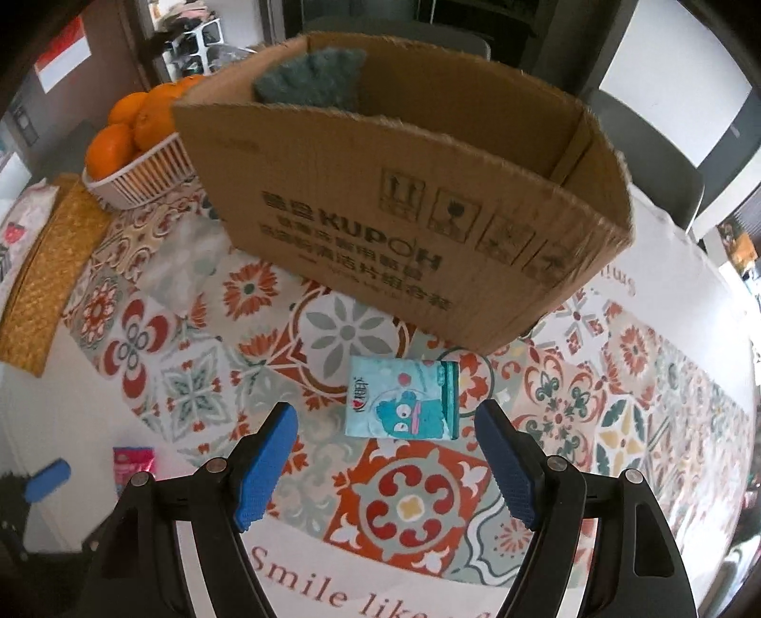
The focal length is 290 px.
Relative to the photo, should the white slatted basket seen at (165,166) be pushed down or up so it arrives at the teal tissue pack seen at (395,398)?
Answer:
down
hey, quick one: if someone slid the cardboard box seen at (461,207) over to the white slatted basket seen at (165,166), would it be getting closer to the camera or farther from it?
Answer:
farther
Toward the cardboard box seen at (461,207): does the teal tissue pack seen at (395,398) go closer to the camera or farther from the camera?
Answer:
closer
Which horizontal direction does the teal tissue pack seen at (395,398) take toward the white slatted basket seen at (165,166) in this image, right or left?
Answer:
left
